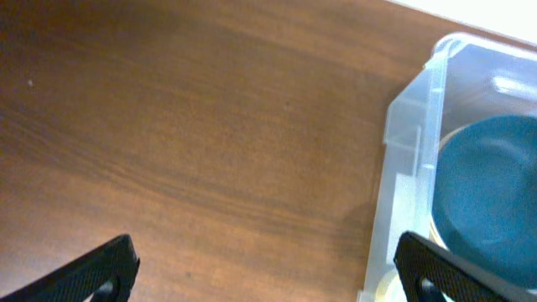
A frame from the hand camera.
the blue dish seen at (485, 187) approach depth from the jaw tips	0.239 meters
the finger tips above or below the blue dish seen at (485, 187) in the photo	Below
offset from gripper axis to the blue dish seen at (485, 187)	Right 0.294 meters, down 0.133 meters
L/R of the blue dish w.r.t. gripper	Right
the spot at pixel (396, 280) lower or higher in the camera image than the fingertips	Lower
